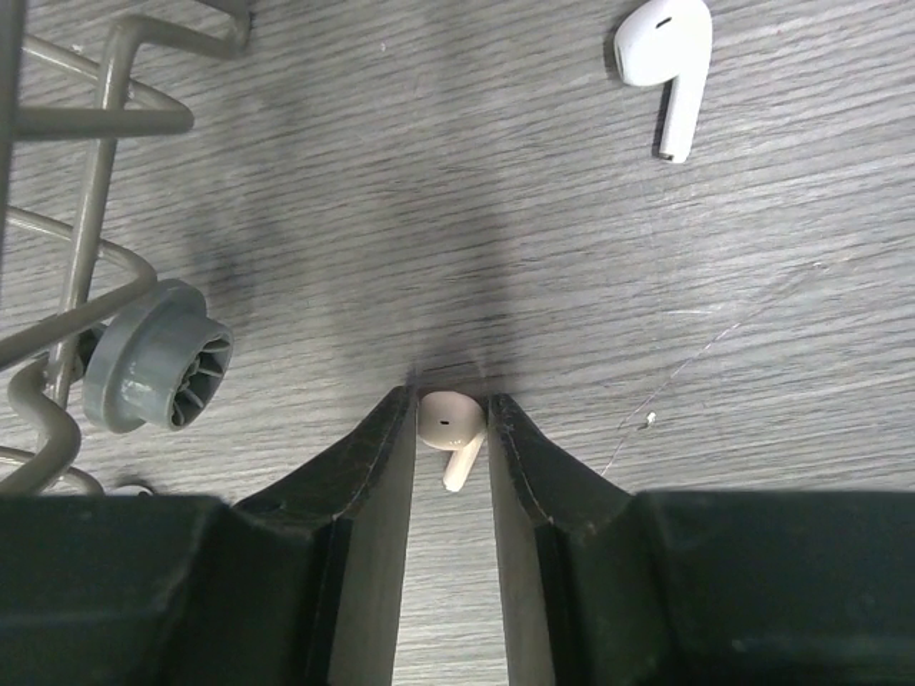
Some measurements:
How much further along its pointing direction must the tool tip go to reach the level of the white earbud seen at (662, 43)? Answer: 2.8 cm
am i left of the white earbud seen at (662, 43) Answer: yep
